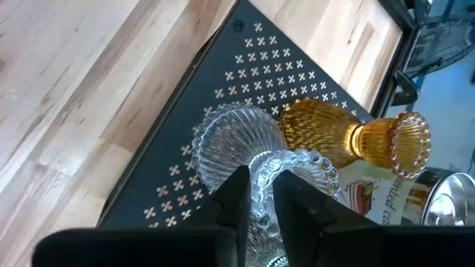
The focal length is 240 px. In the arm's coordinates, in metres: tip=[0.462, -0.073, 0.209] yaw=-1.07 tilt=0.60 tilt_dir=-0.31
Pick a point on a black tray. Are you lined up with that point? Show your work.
Black tray: pixel (174, 173)
Spot straight below the gripper: (175, 154)
Gap right in the image ≈ -0.025 m
Gap up in the image ≈ -0.007 m
Image right, in the arm's axes = (cos(yaw), sin(yaw)) = (cos(-1.07), sin(-1.07)) = (0.480, -0.877)
Image up, in the arm's axes = (-sin(yaw), cos(yaw)) = (0.877, 0.480)
Move = gap right × image right + gap up × image up = -0.025 × (0.480, -0.877) + (-0.007) × (0.877, 0.480) = (-0.018, 0.019) m
Goal = tip + move = (0.462, -0.073) + (-0.018, 0.019) = (0.444, -0.054) m
Length of the move = √((-0.018)² + 0.019²) = 0.026 m
Lined up (within 0.02 m)? 0.026 ≥ 0.02, so no
